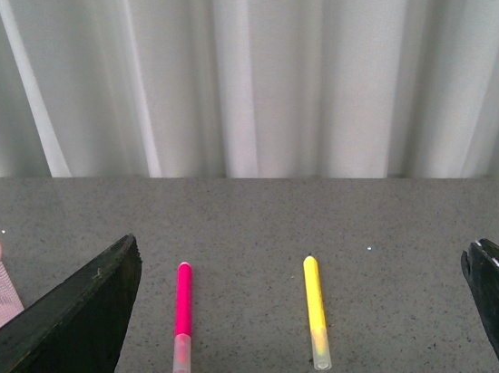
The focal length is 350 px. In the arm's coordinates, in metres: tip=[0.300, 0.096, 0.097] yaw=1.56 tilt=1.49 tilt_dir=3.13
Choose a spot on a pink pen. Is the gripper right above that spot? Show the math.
Pink pen: at (182, 340)
Spot straight below the gripper: below the image
Gap right in the image ≈ -0.094 m
Gap up in the image ≈ 0.101 m
Image right, in the arm's axes = (cos(yaw), sin(yaw)) = (cos(1.56), sin(1.56)) = (0.011, 1.000)
Image up, in the arm's axes = (-sin(yaw), cos(yaw)) = (-1.000, 0.011)
Move = gap right × image right + gap up × image up = -0.094 × (0.011, 1.000) + 0.101 × (-1.000, 0.011) = (-0.102, -0.093) m
Target = tip + move = (0.300, 0.096) + (-0.102, -0.093) = (0.198, 0.003) m
Distance to move = √((-0.102)² + (-0.093)²) = 0.138 m
Lined up (within 0.02 m)? 0.138 ≥ 0.02, so no
